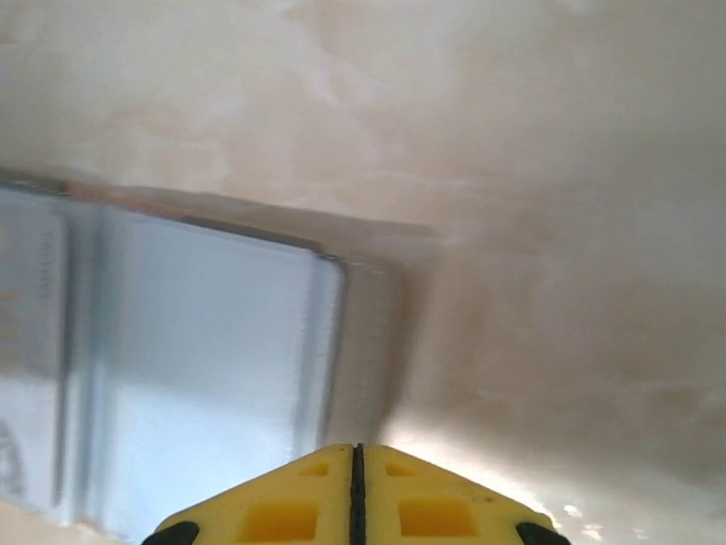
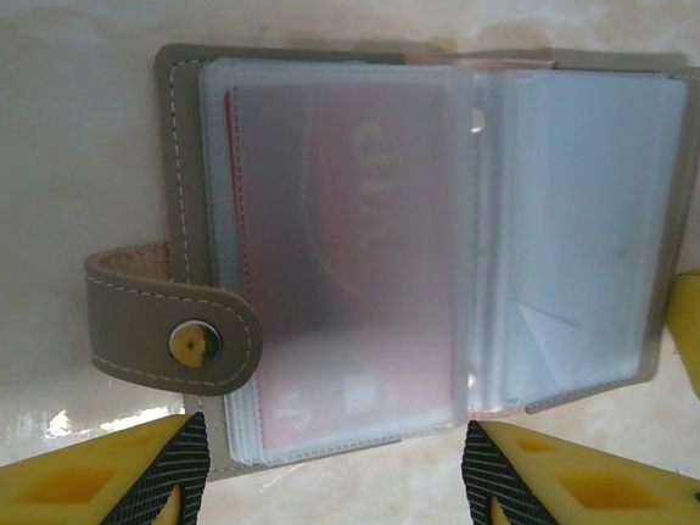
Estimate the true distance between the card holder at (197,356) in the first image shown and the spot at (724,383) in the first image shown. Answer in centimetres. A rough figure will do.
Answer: About 12 centimeters
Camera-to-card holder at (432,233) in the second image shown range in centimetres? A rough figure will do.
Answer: About 12 centimeters
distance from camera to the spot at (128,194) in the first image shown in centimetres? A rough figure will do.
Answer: About 13 centimeters
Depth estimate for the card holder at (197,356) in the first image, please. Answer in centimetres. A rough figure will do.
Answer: About 12 centimeters
